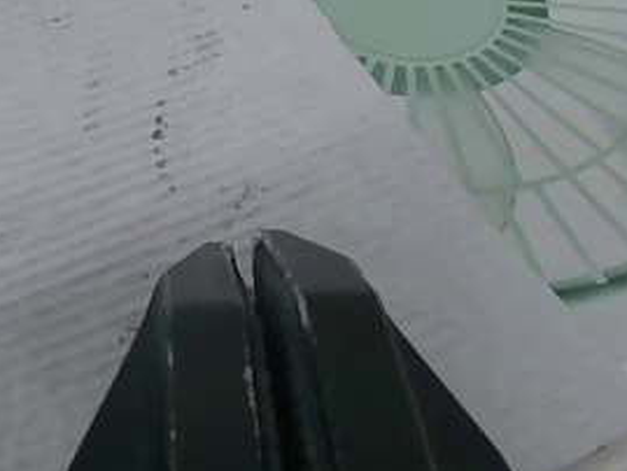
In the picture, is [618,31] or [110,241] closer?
[110,241]

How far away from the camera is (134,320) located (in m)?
0.099

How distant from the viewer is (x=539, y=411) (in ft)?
0.338

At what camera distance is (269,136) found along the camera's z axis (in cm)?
12.0

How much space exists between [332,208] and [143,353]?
0.043m

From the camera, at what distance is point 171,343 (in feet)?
0.247

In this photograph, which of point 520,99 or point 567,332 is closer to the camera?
point 567,332

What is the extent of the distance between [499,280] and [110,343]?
0.151ft

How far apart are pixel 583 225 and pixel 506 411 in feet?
0.102

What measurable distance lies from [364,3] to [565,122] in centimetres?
3.4

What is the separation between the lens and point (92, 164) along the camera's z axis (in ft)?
0.365

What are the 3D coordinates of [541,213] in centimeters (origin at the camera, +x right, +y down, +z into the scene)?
(2.9, -0.3, 12.2)

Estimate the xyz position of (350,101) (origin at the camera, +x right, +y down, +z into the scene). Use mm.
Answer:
(5, -18, 126)

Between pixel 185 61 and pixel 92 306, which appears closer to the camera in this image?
pixel 92 306

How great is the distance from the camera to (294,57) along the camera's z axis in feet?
0.424

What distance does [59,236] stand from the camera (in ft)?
0.343

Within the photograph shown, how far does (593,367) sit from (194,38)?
6.7cm

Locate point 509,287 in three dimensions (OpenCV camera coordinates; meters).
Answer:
(0.022, 0.006, 0.112)

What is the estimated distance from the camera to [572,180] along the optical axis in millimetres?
126

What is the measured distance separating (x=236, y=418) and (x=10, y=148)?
0.060 m

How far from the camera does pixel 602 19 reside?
0.145 meters
